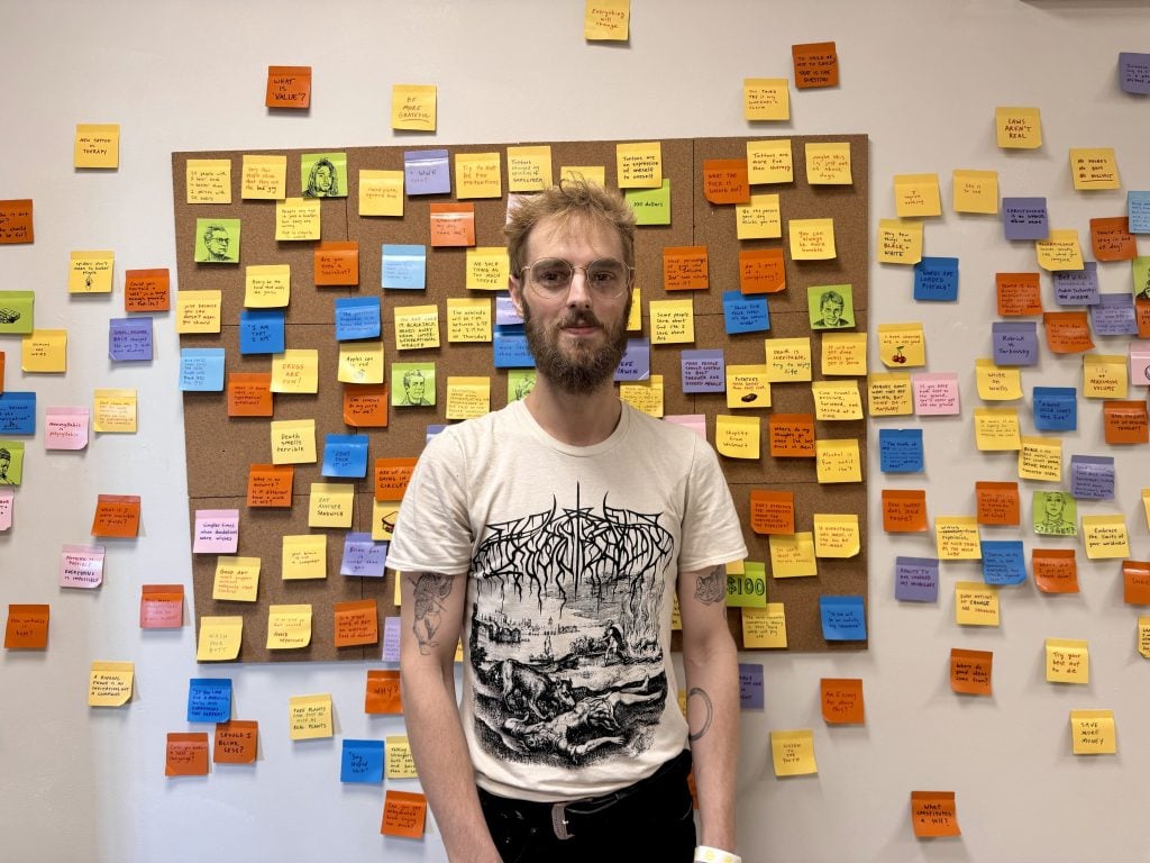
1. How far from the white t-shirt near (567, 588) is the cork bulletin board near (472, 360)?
0.47 m
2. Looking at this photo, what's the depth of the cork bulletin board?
1.45 m
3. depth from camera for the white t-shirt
1.15 m
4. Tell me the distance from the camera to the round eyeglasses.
1.15 m
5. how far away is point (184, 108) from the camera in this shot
1.45 m
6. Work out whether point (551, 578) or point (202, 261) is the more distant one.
Point (202, 261)
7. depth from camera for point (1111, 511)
1.47 m
